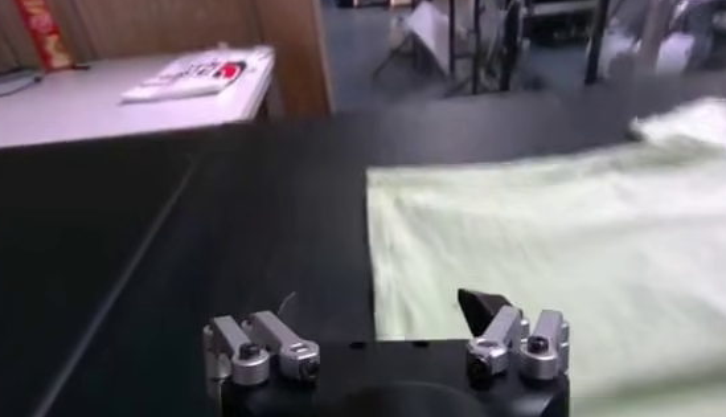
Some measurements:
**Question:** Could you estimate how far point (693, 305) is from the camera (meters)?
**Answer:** 0.304

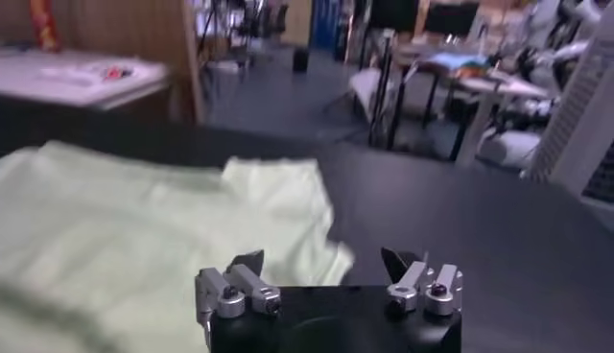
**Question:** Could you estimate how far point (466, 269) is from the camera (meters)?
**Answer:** 0.412

